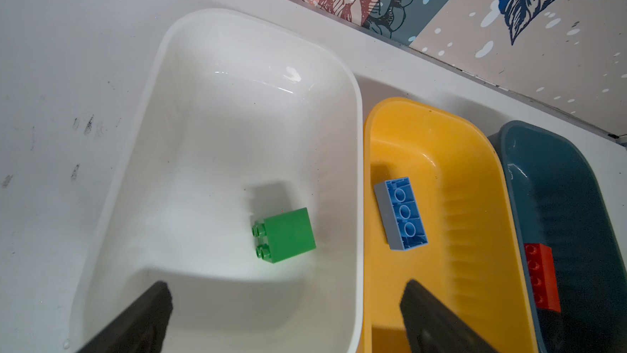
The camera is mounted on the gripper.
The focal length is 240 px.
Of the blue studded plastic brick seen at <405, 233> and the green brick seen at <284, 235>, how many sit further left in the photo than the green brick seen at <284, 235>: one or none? none
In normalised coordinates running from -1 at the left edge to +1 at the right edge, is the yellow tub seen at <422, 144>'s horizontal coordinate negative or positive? positive
